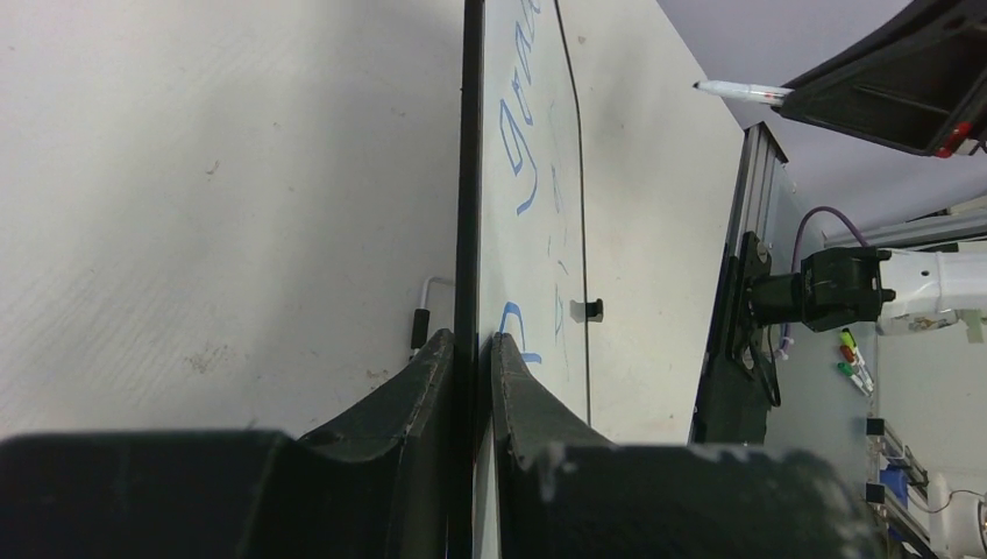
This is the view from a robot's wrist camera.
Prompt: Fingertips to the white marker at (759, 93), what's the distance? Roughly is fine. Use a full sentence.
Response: The white marker at (759, 93) lies roughly 0.25 m from the fingertips.

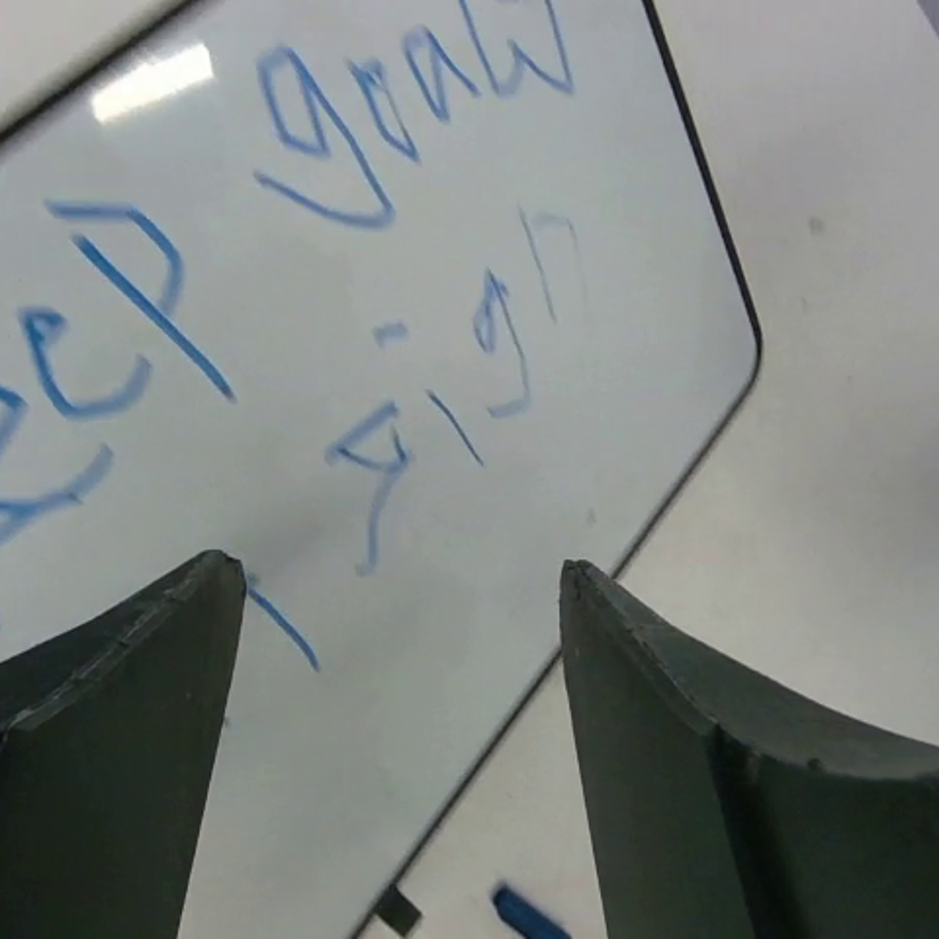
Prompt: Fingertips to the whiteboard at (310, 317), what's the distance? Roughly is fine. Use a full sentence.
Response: The whiteboard lies roughly 0.15 m from the fingertips.

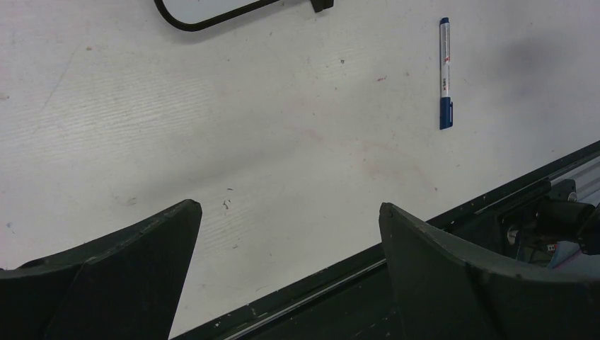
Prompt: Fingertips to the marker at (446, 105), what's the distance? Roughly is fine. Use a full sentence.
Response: The marker lies roughly 0.34 m from the fingertips.

